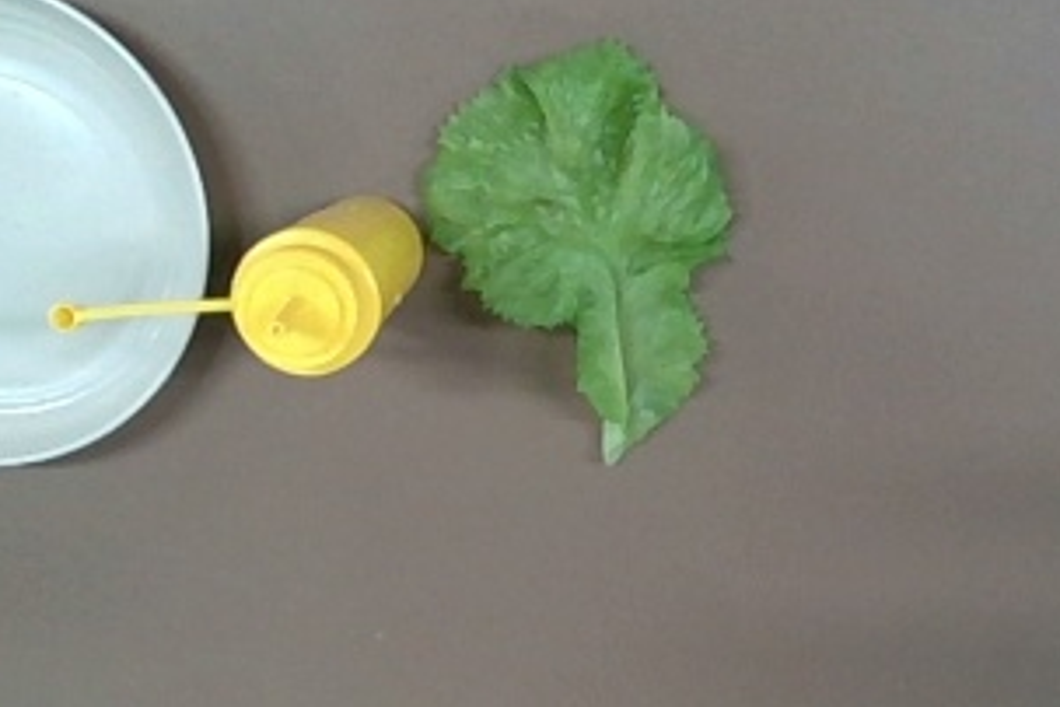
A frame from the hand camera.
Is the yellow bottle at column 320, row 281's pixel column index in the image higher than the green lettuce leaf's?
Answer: no
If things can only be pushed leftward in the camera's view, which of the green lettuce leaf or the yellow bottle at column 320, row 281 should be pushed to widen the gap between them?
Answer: the yellow bottle
